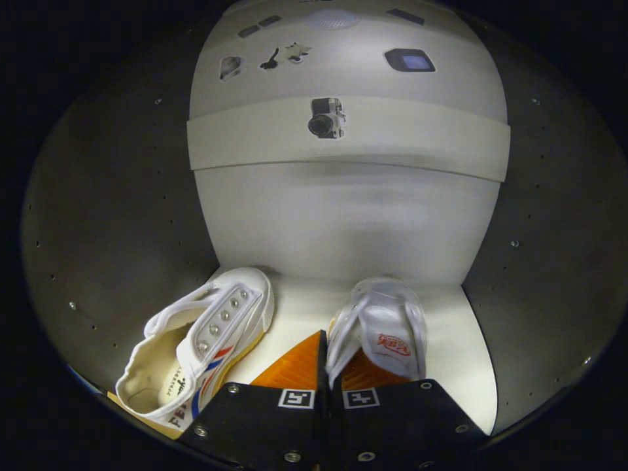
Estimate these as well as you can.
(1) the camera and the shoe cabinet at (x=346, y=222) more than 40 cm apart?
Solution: Nope
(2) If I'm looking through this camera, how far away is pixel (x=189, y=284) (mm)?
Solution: 224 mm
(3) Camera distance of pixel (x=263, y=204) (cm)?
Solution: 22 cm
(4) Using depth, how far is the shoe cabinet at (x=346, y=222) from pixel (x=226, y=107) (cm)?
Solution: 19 cm
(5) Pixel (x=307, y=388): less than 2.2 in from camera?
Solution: Nope
